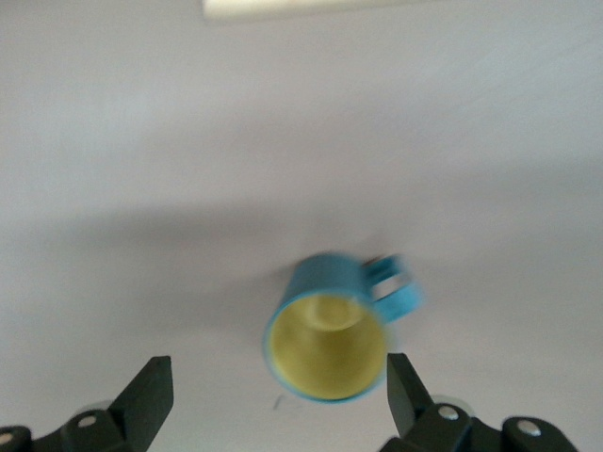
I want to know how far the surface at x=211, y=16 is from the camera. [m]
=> 0.290 m
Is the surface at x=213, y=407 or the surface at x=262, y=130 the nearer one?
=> the surface at x=262, y=130
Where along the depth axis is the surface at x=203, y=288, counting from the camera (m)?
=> 0.339 m
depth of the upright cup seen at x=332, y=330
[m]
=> 0.318 m
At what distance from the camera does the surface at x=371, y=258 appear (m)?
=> 0.319 m
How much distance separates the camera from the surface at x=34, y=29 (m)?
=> 0.307 m
